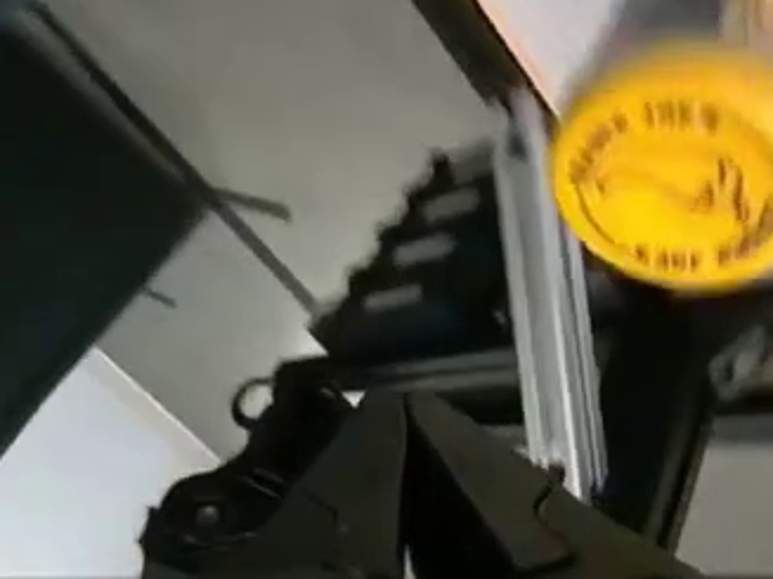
Query: What is the fingertip distance to the cap?
Result: Approx. 0.074 metres.
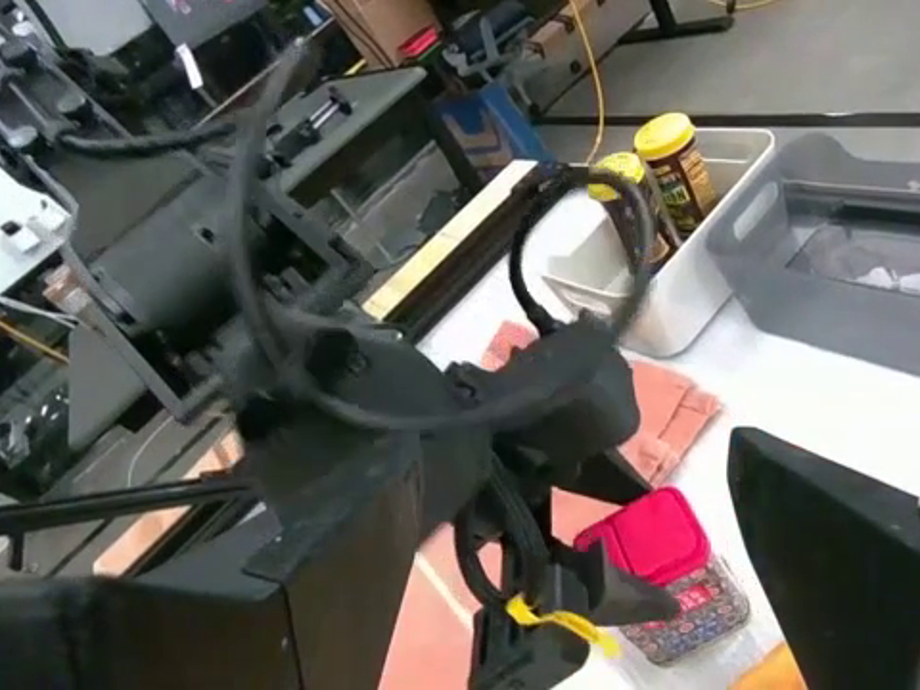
Query: What is the fingertip distance to the grey bin @ 905,265?
Result: Approx. 0.429 metres.
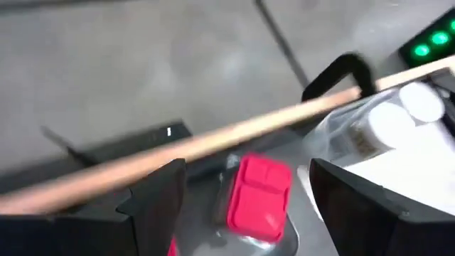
Query: What is the fingertip distance to the white cap @ 421,99?
Result: Approx. 0.199 metres.
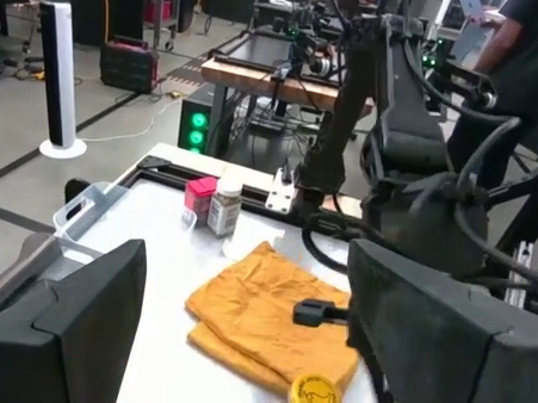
Query: What is the fingertip distance to the yellow lid?
Result: Approx. 0.442 metres.
